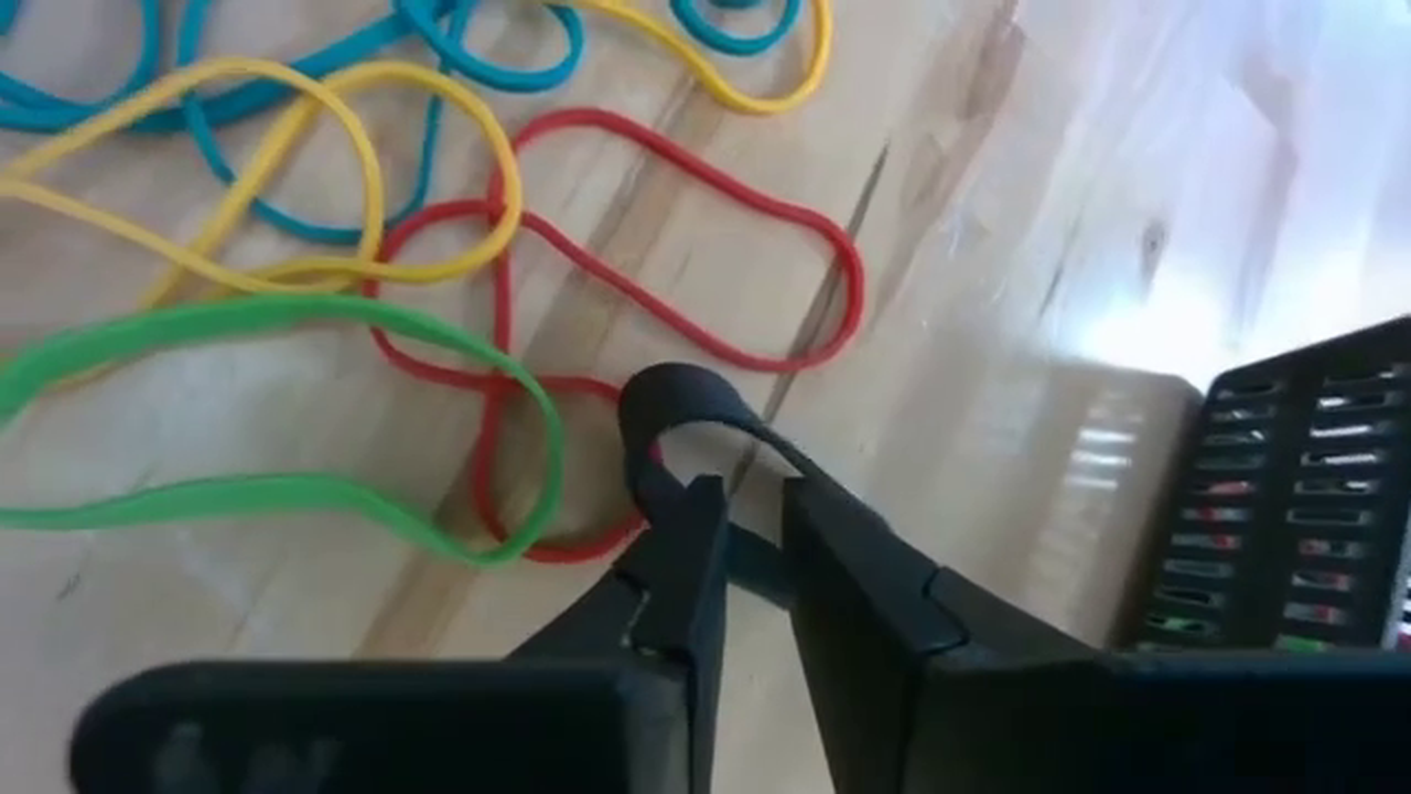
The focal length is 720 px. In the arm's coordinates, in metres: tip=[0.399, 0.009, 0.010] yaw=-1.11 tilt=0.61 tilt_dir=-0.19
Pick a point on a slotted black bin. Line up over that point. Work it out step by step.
Slotted black bin: pixel (1275, 572)
Spot straight below the gripper: (711, 509)
Offset right in the image ≈ 0.114 m
Offset up in the image ≈ -0.014 m
Image right, in the arm's axes = (cos(yaw), sin(yaw)) = (cos(-1.11), sin(-1.11)) = (0.445, -0.896)
Image up, in the arm's axes = (-sin(yaw), cos(yaw)) = (0.896, 0.445)
Move = offset right · image right + offset up · image up = 0.114 · (0.445, -0.896) + (-0.014) · (0.896, 0.445) = (0.038, -0.108) m
New position = tip + move = (0.399, 0.009) + (0.038, -0.108) = (0.437, -0.099) m
Distance to move = √(0.038² + (-0.108)²) = 0.114 m
Lined up already (within 0.02 m)? 0.114 ≥ 0.02, so no
